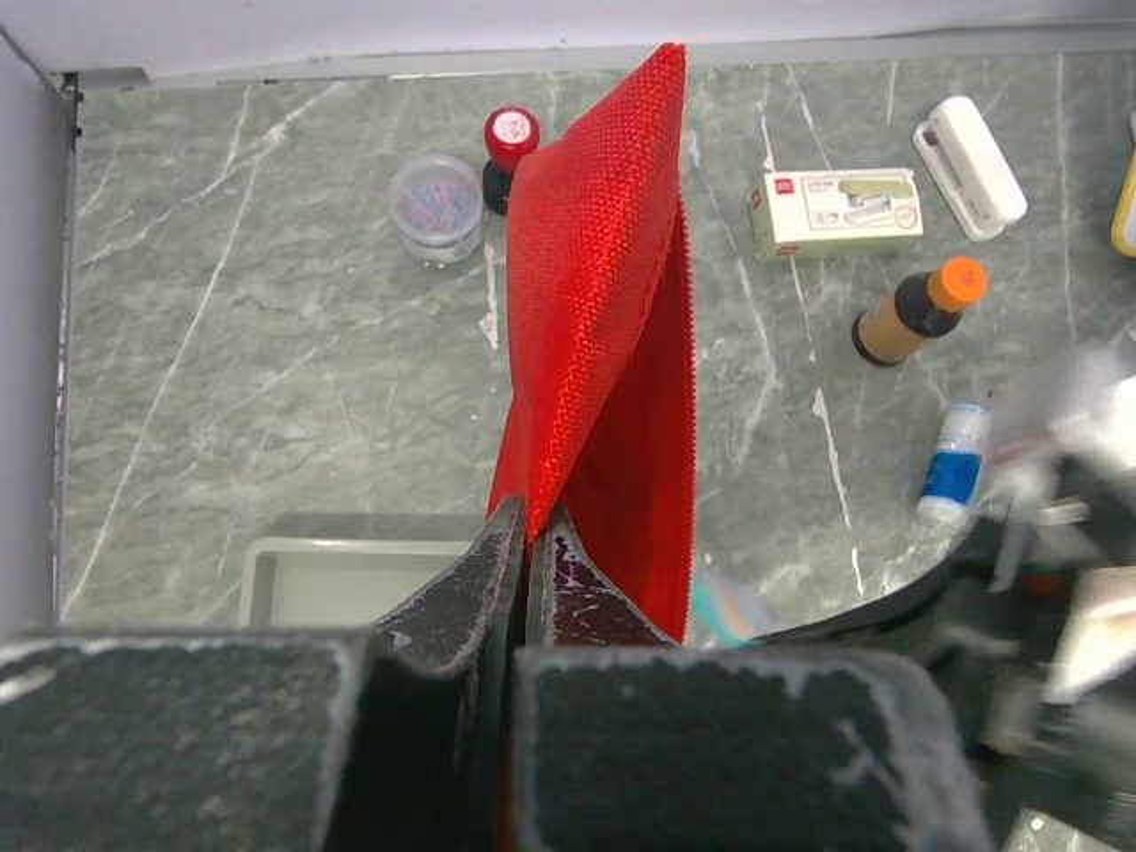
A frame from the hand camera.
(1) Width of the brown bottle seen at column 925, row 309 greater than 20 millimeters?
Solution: yes
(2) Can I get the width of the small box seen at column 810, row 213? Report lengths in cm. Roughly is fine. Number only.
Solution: 6
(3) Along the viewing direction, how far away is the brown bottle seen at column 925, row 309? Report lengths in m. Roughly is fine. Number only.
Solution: 0.43
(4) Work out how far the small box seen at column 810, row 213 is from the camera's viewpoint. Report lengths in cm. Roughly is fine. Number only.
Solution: 48
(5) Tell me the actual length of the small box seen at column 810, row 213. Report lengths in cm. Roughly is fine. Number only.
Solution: 12
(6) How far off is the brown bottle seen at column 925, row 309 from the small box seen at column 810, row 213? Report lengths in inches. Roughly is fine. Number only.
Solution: 4
